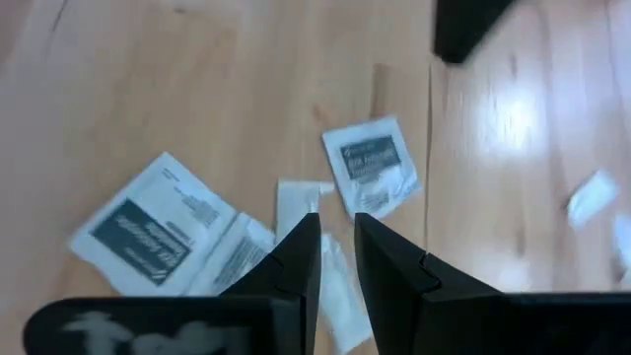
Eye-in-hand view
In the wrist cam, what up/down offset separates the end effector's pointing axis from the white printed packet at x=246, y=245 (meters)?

0.030 down

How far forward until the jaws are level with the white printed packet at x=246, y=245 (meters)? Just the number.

0.038

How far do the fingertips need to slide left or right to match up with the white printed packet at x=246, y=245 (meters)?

0.043 left

